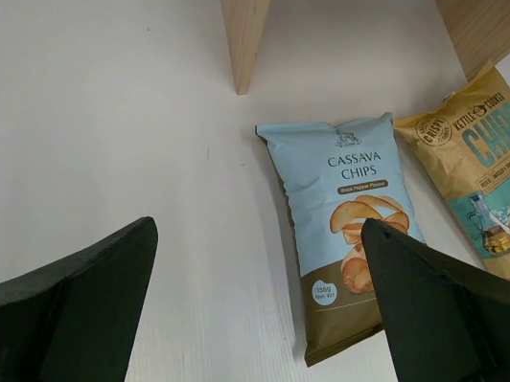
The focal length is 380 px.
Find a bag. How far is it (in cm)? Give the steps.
Location: (340, 172)
Edges: (326, 124), (371, 334)
Apparent size = sqrt((371 - 326)^2 + (334 - 124)^2) = 215 px
True size: about 25.2 cm
Depth = focal length * true size / apparent size = 380 * 25.2 / 215 = 44.5 cm
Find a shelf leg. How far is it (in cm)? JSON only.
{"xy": [490, 17], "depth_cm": 55.3}
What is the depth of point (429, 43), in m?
0.623
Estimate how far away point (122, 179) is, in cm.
45.5
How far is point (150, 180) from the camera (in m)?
0.461
